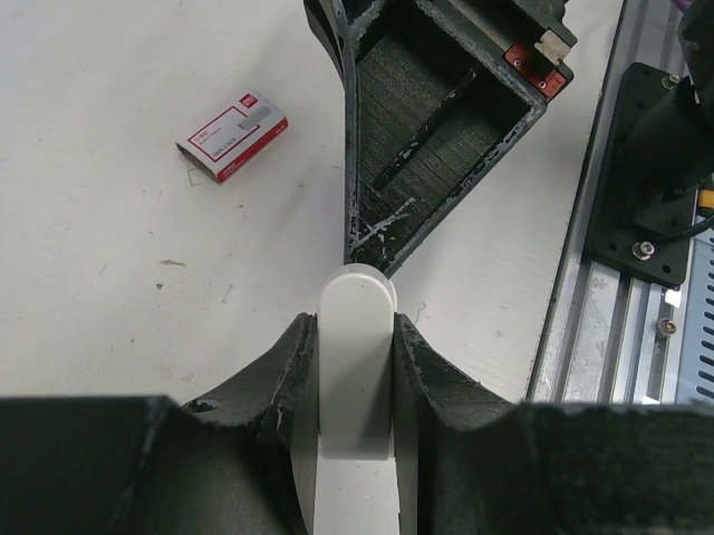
Pick the farther one: point x=68, y=35 or point x=435, y=175. Format: JSON
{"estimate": "point x=68, y=35"}
Tell which is farther away: point x=170, y=226 or point x=305, y=54. Format: JSON
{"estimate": "point x=305, y=54"}
Would you say point x=45, y=401 is behind point x=37, y=271, depth-wise, from the camera's view? Format: JSON
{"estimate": false}
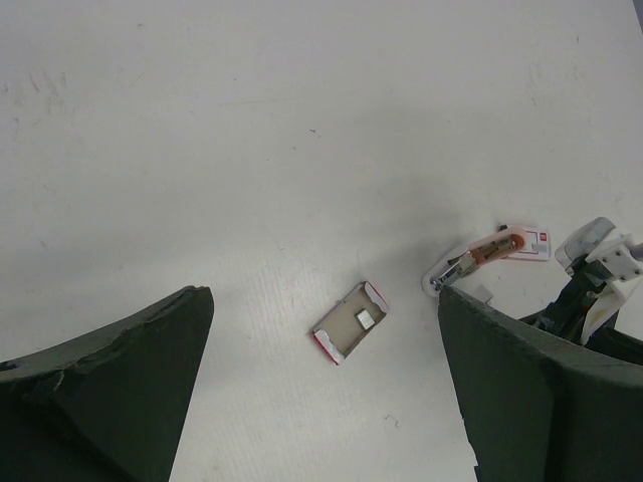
Pick the farther one: point x=131, y=180 or point x=341, y=192. Format: JSON
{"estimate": "point x=341, y=192"}
Tell which is farther away: point x=479, y=137 or point x=340, y=435. Format: JSON
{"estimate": "point x=479, y=137"}
Would you say point x=306, y=395 is behind point x=484, y=293, depth-wise, from the camera's view? Format: JSON
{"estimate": false}
